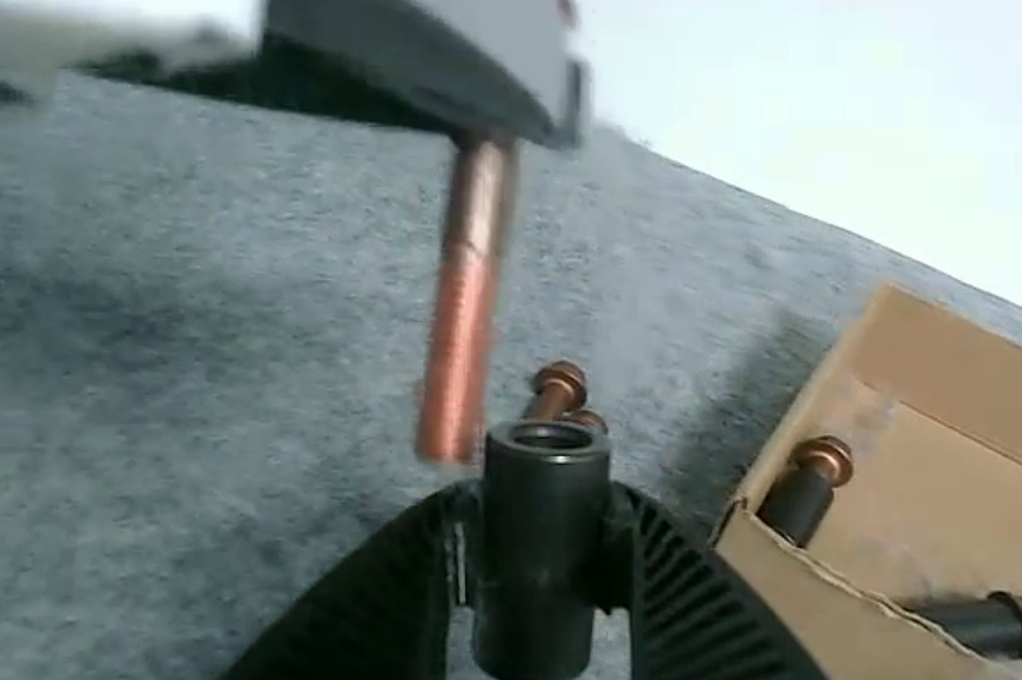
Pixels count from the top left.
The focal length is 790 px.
(1) distance from camera to the tilted bolt, in centimeters? Number only.
Solution: 10.9
(2) Depth of the sleeve from the viewer, in centimeters? Number only.
Solution: 11.2
(3) Please, the length of the tilted bolt, in centimeters? Number only.
Solution: 4.7
